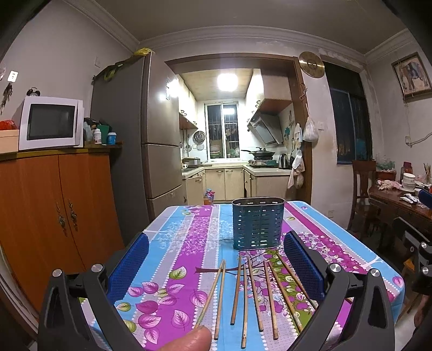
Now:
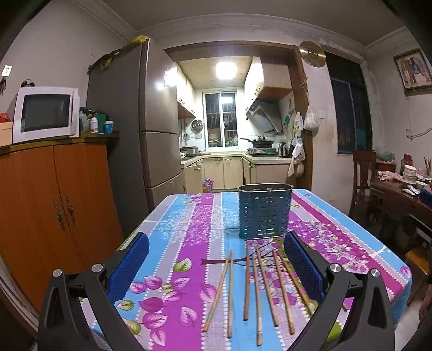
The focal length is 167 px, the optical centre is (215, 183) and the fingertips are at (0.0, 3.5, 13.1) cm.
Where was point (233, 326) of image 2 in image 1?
[220, 329]
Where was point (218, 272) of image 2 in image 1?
[210, 280]
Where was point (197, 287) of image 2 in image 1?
[190, 293]
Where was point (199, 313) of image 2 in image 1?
[190, 316]
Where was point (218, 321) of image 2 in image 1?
[207, 324]
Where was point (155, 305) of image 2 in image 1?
[151, 307]
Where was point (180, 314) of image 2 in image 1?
[172, 316]
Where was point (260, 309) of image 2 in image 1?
[247, 315]
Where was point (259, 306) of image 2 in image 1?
[246, 312]
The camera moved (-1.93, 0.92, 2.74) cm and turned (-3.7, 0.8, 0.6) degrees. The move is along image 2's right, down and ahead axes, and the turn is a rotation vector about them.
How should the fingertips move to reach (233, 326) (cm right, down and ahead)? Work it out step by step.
In image 1: (220, 329)
Lens distortion: too large to triangulate
Depth ~ 18.6 cm
Right of the camera ~ 2.8 cm
Down from the camera ~ 22.1 cm
Offset = (right, down, depth) - fingertips = (2.8, 22.1, 18.6) - (0.0, 3.5, 13.1) = (2.8, 18.6, 5.5) cm
Between the fingers? no
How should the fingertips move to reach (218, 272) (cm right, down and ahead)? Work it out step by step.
In image 1: (210, 280)
Lens distortion: too large to triangulate
Depth ~ 32.1 cm
Right of the camera ~ 0.6 cm
Down from the camera ~ 18.9 cm
Offset = (right, down, depth) - fingertips = (0.6, 18.9, 32.1) - (0.0, 3.5, 13.1) = (0.6, 15.4, 19.0) cm
Between the fingers? no
